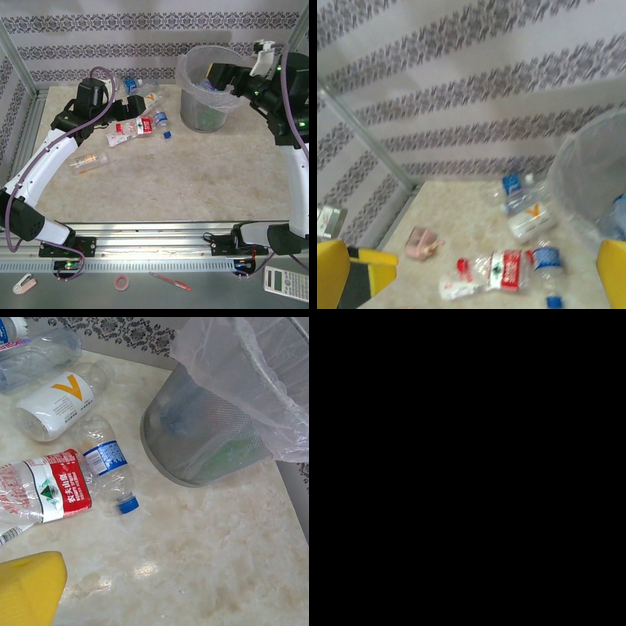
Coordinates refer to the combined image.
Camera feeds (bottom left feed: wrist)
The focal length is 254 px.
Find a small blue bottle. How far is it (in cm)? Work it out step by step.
Position in the image: (107, 462)
Endpoints: (85, 419), (129, 512)
Size in pixels = sqrt((129 - 85)^2 + (512 - 419)^2) = 103 px
Physical size: about 16.0 cm
Depth = focal length * physical size / size in pixels = 254 * 16.0 / 103 = 39.5 cm
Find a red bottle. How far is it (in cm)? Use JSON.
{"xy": [49, 494], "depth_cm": 30.7}
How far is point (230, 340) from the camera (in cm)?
27.8
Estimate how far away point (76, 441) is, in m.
0.39
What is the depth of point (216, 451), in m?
0.40
